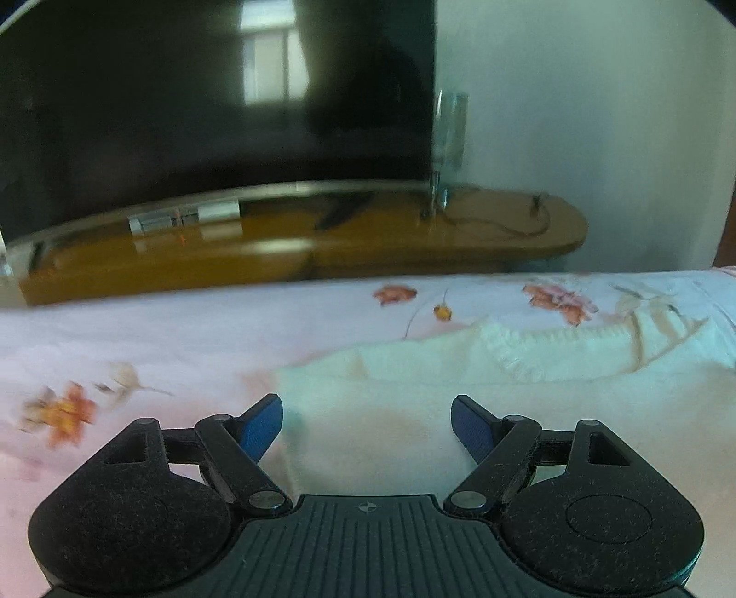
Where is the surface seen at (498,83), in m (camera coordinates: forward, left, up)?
(0.724, -0.349, 0.634)

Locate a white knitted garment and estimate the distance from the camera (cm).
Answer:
(483, 368), 19.0 cm

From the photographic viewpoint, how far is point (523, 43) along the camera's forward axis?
0.651 metres

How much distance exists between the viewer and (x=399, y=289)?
0.870ft

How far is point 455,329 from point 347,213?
477mm

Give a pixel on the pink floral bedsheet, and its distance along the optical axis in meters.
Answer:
[138,341], 0.205 meters

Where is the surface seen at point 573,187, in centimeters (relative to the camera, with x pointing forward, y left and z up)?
(90.3, -65.0, 41.6)

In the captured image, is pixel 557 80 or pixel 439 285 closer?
pixel 439 285

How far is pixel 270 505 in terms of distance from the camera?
0.061m

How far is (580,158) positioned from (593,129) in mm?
114

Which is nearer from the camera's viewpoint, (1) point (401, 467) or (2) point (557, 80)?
(1) point (401, 467)

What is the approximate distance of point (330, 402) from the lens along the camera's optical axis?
0.169 metres

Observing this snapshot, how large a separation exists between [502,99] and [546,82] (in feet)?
0.554

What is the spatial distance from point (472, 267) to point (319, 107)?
39.7 centimetres

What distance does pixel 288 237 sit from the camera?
0.571 meters

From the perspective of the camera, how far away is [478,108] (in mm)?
765

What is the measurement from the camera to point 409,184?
25.19 inches

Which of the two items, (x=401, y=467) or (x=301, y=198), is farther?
(x=301, y=198)

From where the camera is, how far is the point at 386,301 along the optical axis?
9.86 inches
